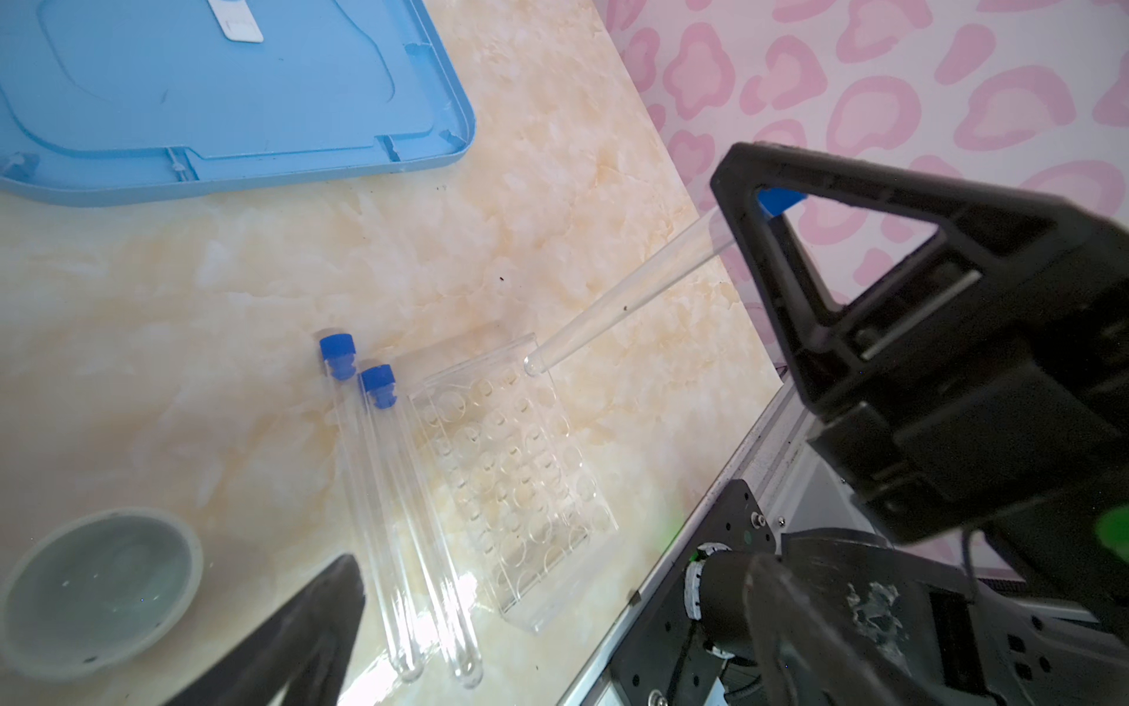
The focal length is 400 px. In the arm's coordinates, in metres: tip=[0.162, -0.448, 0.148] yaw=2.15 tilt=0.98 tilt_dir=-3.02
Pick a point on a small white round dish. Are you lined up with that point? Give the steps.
Small white round dish: at (98, 592)
Going straight down, the gripper lands at: (393, 548)
Offset right in the image ≈ -0.101 m
Offset up in the image ≈ -0.009 m
Image right, in the arm's axes = (cos(yaw), sin(yaw)) = (cos(2.15), sin(2.15)) = (-0.547, 0.837)
Image up, in the arm's axes = (-sin(yaw), cos(yaw)) = (-0.837, -0.547)
Move = offset right * image right + offset up * image up = -0.101 * (-0.547, 0.837) + (-0.009) * (-0.837, -0.547) = (0.063, -0.080) m
Goal = tip + move = (0.162, -0.448) + (0.063, -0.080) = (0.225, -0.528) m
Length of the move = sqrt(0.063^2 + (-0.080)^2) = 0.102 m
Lined up (within 0.02 m)? 0.102 >= 0.02, so no
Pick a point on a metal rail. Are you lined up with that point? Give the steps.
Metal rail: at (733, 466)
Going straight down, the gripper lands at: (393, 548)
Offset right in the image ≈ 0.302 m
Offset up in the image ≈ 0.054 m
Image right, in the arm's axes = (cos(yaw), sin(yaw)) = (cos(2.15), sin(2.15)) = (-0.547, 0.837)
Image up, in the arm's axes = (-sin(yaw), cos(yaw)) = (-0.837, -0.547)
Move = offset right * image right + offset up * image up = 0.302 * (-0.547, 0.837) + 0.054 * (-0.837, -0.547) = (-0.210, 0.223) m
Goal = tip + move = (0.162, -0.448) + (-0.210, 0.223) = (-0.048, -0.225) m
Length of the move = sqrt((-0.210)^2 + 0.223^2) = 0.306 m
Lined up (within 0.02 m)? 0.306 >= 0.02, so no
